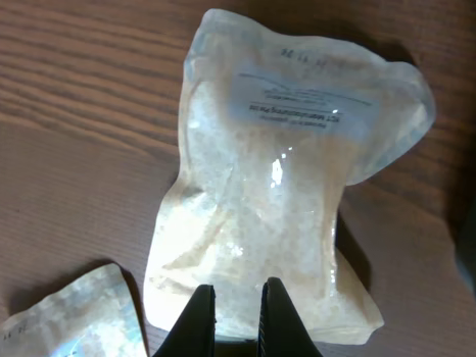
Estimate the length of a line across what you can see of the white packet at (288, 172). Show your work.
True size: about 18.6 cm
Endpoints: (247, 338), (322, 37)
Size in the image = sqrt((322 - 247)^2 + (338 - 37)^2) = 310 px
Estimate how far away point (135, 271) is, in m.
0.242
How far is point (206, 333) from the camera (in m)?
0.067
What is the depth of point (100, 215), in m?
0.240
